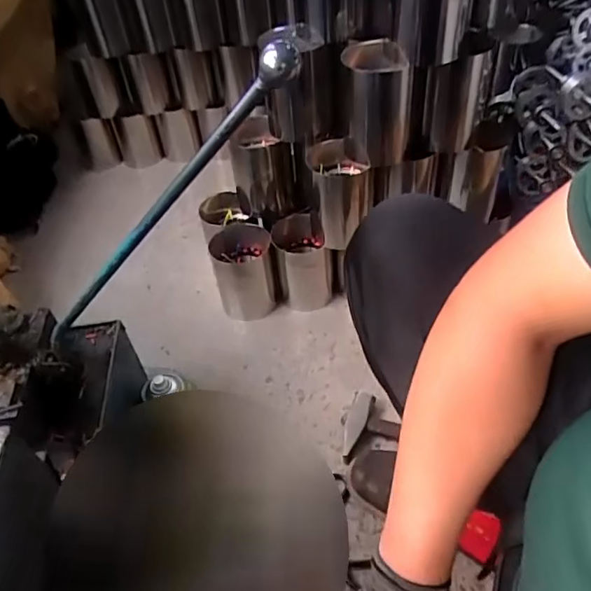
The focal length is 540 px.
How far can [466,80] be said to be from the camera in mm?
844

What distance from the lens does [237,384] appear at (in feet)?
3.247

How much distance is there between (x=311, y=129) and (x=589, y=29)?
53.4cm

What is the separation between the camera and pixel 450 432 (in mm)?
414

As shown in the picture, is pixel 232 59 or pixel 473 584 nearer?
pixel 473 584

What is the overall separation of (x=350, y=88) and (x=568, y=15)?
0.828 meters

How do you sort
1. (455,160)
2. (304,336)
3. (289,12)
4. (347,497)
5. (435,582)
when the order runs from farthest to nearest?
(289,12)
(304,336)
(455,160)
(347,497)
(435,582)

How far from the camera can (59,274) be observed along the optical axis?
1443 millimetres

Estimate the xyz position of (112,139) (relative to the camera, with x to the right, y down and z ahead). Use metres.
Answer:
(-0.507, -0.432, 1.491)

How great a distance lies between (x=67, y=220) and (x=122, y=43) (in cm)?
48.7

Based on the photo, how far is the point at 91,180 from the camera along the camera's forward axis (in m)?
1.536

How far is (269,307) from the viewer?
1.120 metres

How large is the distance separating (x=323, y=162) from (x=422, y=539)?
2.400 feet

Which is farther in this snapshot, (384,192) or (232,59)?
(232,59)

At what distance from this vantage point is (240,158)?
104.6 centimetres

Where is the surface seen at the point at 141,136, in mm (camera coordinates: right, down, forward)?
(-431, -443, 1502)

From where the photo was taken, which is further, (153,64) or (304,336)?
(153,64)

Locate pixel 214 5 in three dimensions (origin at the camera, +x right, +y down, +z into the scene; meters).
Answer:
(-0.189, -0.679, 1.260)

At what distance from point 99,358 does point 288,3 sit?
1142 millimetres

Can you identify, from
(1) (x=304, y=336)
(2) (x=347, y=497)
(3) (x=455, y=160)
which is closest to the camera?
(2) (x=347, y=497)

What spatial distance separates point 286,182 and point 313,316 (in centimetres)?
29.8

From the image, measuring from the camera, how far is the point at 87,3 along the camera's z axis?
1.256m

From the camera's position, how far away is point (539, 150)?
1.032 metres
